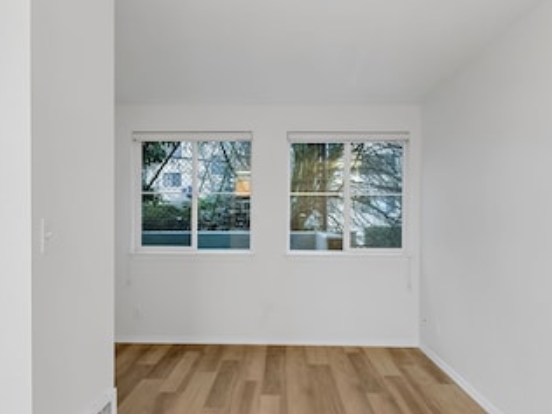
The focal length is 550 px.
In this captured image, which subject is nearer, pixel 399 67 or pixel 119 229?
pixel 399 67

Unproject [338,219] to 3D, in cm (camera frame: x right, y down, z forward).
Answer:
(63, 13, 567)

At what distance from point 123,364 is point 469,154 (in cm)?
333

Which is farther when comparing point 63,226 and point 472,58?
point 472,58

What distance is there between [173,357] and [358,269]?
2.01 meters

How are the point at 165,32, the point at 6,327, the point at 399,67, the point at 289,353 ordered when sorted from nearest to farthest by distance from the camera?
the point at 6,327 → the point at 165,32 → the point at 399,67 → the point at 289,353

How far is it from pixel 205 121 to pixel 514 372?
3.61 metres

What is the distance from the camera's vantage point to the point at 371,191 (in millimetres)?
5689

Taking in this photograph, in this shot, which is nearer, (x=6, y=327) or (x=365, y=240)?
(x=6, y=327)

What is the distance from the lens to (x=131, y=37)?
360 cm

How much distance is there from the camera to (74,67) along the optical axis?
7.19 ft

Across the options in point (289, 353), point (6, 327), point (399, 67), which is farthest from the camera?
point (289, 353)

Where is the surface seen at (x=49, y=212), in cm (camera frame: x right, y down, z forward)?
(-81, 2, 194)

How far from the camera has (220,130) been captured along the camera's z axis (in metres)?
5.55

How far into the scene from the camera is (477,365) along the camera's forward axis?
12.7 feet

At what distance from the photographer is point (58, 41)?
204 cm

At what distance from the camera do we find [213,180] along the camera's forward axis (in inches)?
223

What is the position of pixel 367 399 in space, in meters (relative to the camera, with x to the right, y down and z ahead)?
(0.64, 1.36, 3.87)

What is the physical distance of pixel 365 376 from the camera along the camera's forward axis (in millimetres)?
4456

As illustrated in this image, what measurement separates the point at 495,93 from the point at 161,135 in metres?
3.21

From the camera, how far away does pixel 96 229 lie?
2.44 meters

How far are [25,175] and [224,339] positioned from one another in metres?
4.03

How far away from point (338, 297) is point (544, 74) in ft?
10.3
